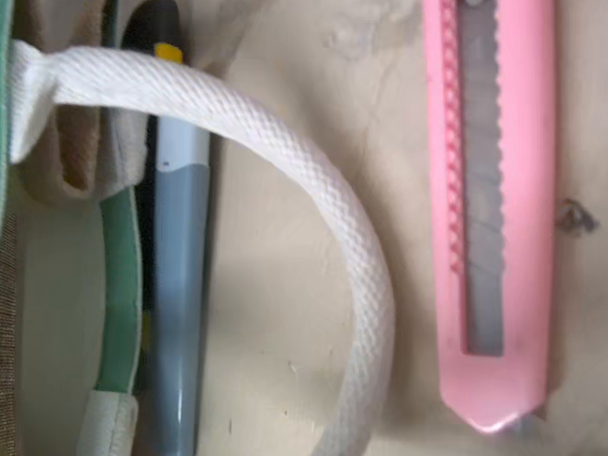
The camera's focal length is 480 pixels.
Next: depth of the surface at 106,389 minus depth of the surface at 558,437. I need it in millimetres. Answer in JSON.
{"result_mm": 99}
Please compare the surface at 410,55 and the surface at 467,74 and say which is nearer to the camera. Answer in JSON.
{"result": "surface at 467,74"}
closer to camera: the surface at 126,385 or the surface at 112,92? Answer in JSON.
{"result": "surface at 112,92"}
The surface at 105,171 — depth in millimetres? Answer in JSON.
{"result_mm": 207}
